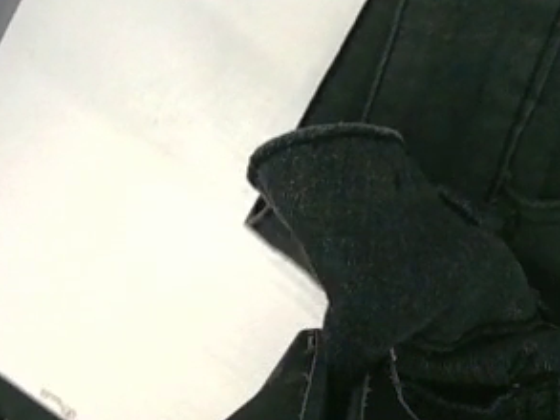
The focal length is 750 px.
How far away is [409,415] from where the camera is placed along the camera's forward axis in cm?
9.9

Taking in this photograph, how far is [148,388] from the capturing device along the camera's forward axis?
1.070ft

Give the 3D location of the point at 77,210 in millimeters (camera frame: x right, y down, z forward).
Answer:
(-81, 1, 317)

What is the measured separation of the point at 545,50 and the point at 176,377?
19.6 cm

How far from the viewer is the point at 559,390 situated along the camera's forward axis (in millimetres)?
180

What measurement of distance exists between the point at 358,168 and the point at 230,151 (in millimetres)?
158

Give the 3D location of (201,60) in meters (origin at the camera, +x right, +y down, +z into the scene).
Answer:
(-0.028, -0.055, 0.291)

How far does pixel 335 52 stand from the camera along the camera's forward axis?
10.93 inches

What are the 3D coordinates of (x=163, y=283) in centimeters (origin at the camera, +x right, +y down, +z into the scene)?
(-4.7, 3.1, 31.4)

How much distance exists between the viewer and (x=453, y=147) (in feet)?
0.85

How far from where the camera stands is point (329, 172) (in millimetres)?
140

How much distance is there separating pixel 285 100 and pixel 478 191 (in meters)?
0.08

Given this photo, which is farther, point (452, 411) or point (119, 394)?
point (119, 394)

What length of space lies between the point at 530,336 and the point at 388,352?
63mm

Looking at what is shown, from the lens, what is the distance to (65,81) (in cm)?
30.7

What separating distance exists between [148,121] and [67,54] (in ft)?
0.13

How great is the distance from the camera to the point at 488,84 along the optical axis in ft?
0.83

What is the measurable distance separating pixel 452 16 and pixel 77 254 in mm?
178

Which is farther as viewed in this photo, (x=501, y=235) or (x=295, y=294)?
(x=295, y=294)

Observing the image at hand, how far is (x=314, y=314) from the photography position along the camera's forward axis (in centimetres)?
30.0

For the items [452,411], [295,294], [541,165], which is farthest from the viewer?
[295,294]

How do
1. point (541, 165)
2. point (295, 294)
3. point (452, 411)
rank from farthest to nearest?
point (295, 294)
point (541, 165)
point (452, 411)

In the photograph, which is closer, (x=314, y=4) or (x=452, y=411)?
(x=452, y=411)
